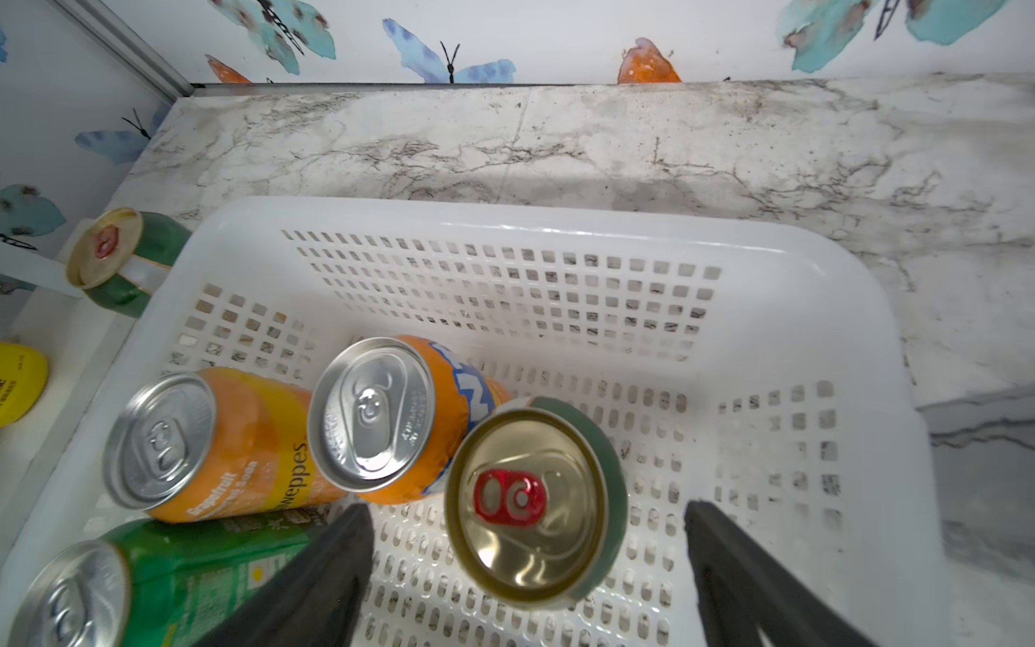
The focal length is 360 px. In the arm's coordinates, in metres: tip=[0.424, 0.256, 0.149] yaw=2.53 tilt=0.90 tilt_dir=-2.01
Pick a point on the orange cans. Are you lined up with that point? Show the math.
Orange cans: at (369, 414)
Going straight down, the gripper lands at: (535, 523)
Offset right in the image ≈ -0.063 m
Offset up in the image ≈ 0.032 m
Image right, in the arm's axes = (cos(yaw), sin(yaw)) = (cos(2.53), sin(2.53)) = (-0.819, 0.574)
Image up, in the arm's axes = (-sin(yaw), cos(yaw)) = (-0.574, -0.819)
Move = offset right × image right + offset up × image up = -0.063 × (-0.819, 0.574) + 0.032 × (-0.574, -0.819) = (0.033, -0.062) m
Target = tip + move = (0.424, 0.256) + (0.033, -0.062) = (0.457, 0.194) m
Distance to move = √(0.033² + (-0.062)²) = 0.070 m
Lined up (within 0.02 m)? 0.070 ≥ 0.02, so no
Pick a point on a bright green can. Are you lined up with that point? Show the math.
Bright green can: at (168, 582)
Going straight down, the gripper lands at: (535, 523)
Offset right in the image ≈ -0.151 m
Offset up in the image ≈ -0.024 m
Image right, in the arm's axes = (cos(yaw), sin(yaw)) = (cos(2.53), sin(2.53)) = (-0.819, 0.574)
Image up, in the arm's axes = (-sin(yaw), cos(yaw)) = (-0.574, -0.819)
Move = offset right × image right + offset up × image up = -0.151 × (-0.819, 0.574) + (-0.024) × (-0.574, -0.819) = (0.137, -0.067) m
Target = tip + move = (0.424, 0.256) + (0.137, -0.067) = (0.561, 0.189) m
Distance to move = √(0.137² + (-0.067)²) = 0.153 m
Lined up (within 0.02 m)? 0.153 ≥ 0.02, so no
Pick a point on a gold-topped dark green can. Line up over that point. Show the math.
Gold-topped dark green can: at (529, 559)
Going straight down, the gripper lands at: (535, 523)
Offset right in the image ≈ -0.003 m
Offset up in the image ≈ -0.010 m
Image right, in the arm's axes = (cos(yaw), sin(yaw)) = (cos(2.53), sin(2.53)) = (-0.819, 0.574)
Image up, in the arm's axes = (-sin(yaw), cos(yaw)) = (-0.574, -0.819)
Move = offset right × image right + offset up × image up = -0.003 × (-0.819, 0.574) + (-0.010) × (-0.574, -0.819) = (0.008, 0.006) m
Target = tip + move = (0.424, 0.256) + (0.008, 0.006) = (0.432, 0.262) m
Distance to move = √(0.008² + 0.006²) = 0.010 m
Lined up already (within 0.02 m)? 0.010 < 0.02, so yes
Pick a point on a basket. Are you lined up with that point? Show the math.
Basket: at (503, 224)
Going straight down, the gripper lands at: (535, 523)
Offset right in the image ≈ -0.016 m
Offset up in the image ≈ 0.117 m
Image right, in the arm's axes = (cos(yaw), sin(yaw)) = (cos(2.53), sin(2.53)) = (-0.819, 0.574)
Image up, in the arm's axes = (-sin(yaw), cos(yaw)) = (-0.574, -0.819)
Move = offset right × image right + offset up × image up = -0.016 × (-0.819, 0.574) + 0.117 × (-0.574, -0.819) = (-0.054, -0.105) m
Target = tip + move = (0.424, 0.256) + (-0.054, -0.105) = (0.370, 0.151) m
Distance to move = √((-0.054)² + (-0.105)²) = 0.118 m
Lined up (within 0.02 m)? 0.118 ≥ 0.02, so no
